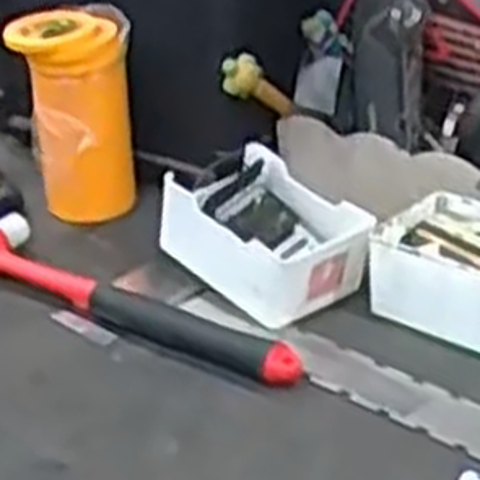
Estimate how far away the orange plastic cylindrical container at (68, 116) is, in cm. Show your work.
Opposite edges: (64, 8), (75, 224)
Actual size: about 14.4 cm
Apparent size = sqrt((75 - 64)^2 + (224 - 8)^2) = 216 px
Focal length: about 1290 px
Distance = focal length * actual size / apparent size = 1290 * 14.4 / 216 = 86.0 cm
